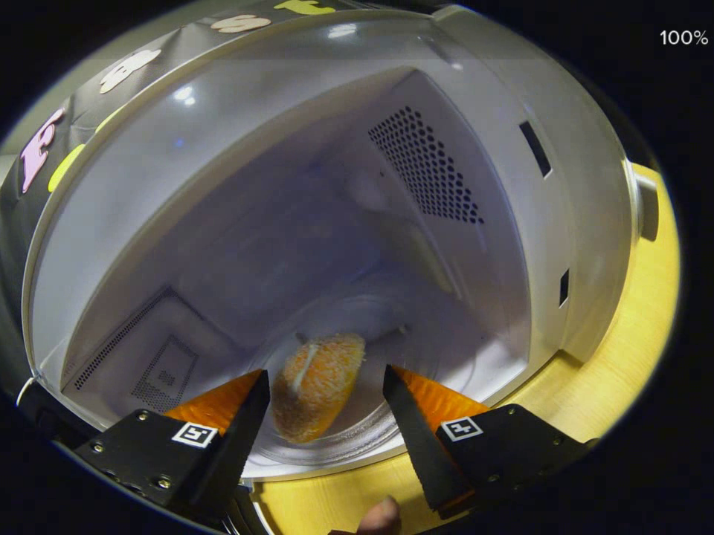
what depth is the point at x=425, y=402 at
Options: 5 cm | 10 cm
10 cm
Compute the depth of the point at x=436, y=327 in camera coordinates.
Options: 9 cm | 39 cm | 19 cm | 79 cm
19 cm
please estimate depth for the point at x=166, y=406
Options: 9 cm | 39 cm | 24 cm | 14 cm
14 cm
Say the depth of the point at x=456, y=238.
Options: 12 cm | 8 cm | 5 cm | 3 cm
12 cm
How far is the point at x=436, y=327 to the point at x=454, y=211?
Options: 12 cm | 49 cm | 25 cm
12 cm
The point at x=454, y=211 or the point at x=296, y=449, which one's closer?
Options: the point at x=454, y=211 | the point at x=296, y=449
the point at x=454, y=211
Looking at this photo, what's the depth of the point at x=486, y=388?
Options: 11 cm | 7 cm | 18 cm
11 cm
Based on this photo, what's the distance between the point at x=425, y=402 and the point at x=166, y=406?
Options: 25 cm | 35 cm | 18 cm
25 cm
